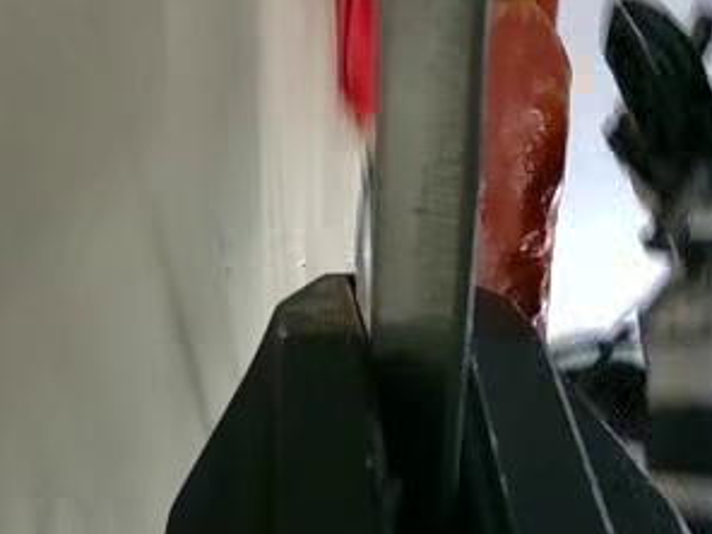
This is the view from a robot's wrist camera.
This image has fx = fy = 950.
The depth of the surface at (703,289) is 44 centimetres.
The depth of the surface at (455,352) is 7 centimetres.
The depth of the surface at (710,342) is 44 centimetres.
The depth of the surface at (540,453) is 6 centimetres.
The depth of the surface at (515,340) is 7 centimetres.
